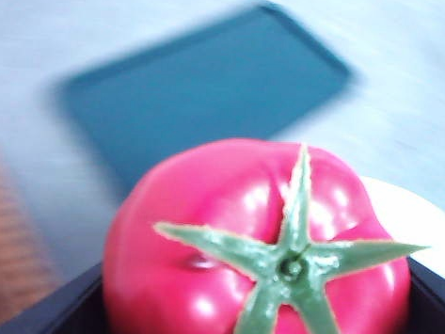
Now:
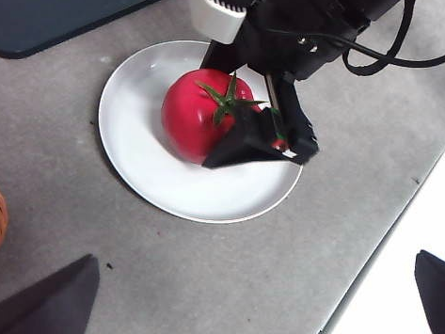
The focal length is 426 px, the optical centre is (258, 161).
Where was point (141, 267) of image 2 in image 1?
out of view
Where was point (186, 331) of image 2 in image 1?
out of view
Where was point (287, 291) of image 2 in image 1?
out of view
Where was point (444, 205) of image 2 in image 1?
out of view
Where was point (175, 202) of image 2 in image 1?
out of view
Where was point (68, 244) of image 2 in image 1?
out of view
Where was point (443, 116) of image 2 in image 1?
out of view
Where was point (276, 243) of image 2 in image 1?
out of view
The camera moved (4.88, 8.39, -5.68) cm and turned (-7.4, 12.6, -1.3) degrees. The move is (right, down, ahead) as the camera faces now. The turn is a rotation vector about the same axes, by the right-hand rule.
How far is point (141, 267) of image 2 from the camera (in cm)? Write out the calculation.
Same point in image 1: out of view, so can't triangulate
Estimated depth ≈ 32.3 cm
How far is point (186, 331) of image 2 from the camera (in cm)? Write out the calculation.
Same point in image 1: out of view, so can't triangulate
Estimated depth ≈ 31.4 cm
